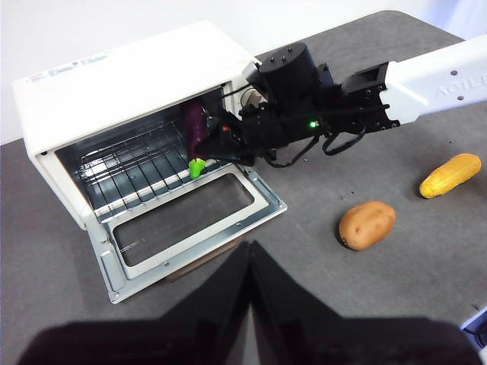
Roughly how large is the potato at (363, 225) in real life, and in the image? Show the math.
Physical size ~ 9.3 cm
Endpoints: (341, 238), (393, 208)
Size in the image = sqrt((393 - 341)**2 + (238 - 208)**2) = 60 px
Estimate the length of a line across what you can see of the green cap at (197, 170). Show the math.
Physical size ~ 3.3 cm
Endpoints: (197, 158), (197, 178)
Size in the image = 178 - 158 = 20 px
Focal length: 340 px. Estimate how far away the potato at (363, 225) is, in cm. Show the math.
Depth = focal length * physical size / size in the image = 340 * 9.3 / 60 = 52.7 cm
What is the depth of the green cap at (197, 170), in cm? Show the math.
Depth = focal length * physical size / size in the image = 340 * 3.3 / 20 = 56.1 cm
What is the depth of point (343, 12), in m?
1.024
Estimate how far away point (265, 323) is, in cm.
9.1
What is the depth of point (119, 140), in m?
0.663
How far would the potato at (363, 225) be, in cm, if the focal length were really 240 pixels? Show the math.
Depth = focal length * physical size / size in the image = 240 * 9.3 / 60 = 37.2 cm
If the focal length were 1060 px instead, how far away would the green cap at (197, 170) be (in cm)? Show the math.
Depth = focal length * physical size / size in the image = 1060 * 3.3 / 20 = 174.9 cm
